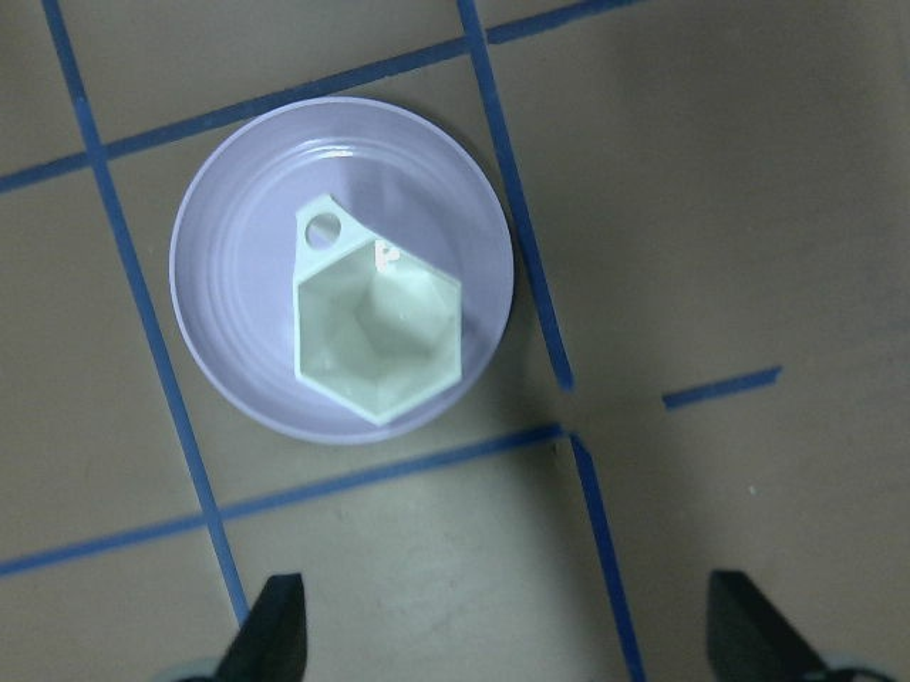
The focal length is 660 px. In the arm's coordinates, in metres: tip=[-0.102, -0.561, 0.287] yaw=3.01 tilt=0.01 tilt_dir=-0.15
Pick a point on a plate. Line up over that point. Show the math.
Plate: pixel (233, 286)
Where the gripper would land: (483, 385)
Gap right in the image ≈ -0.161 m
Gap up in the image ≈ 0.068 m
Image right, in the arm's axes = (cos(yaw), sin(yaw)) = (cos(3.01), sin(3.01)) = (-0.991, 0.131)
Image up, in the arm's axes = (-sin(yaw), cos(yaw)) = (-0.131, -0.991)
Move = gap right × image right + gap up × image up = -0.161 × (-0.991, 0.131) + 0.068 × (-0.131, -0.991) = (0.151, -0.088) m
Target = tip + move = (-0.102, -0.561) + (0.151, -0.088) = (0.049, -0.649) m
Length of the move = √(0.151² + (-0.088)²) = 0.175 m
Lined up before the move (within 0.02 m)? 0.175 ≥ 0.02, so no
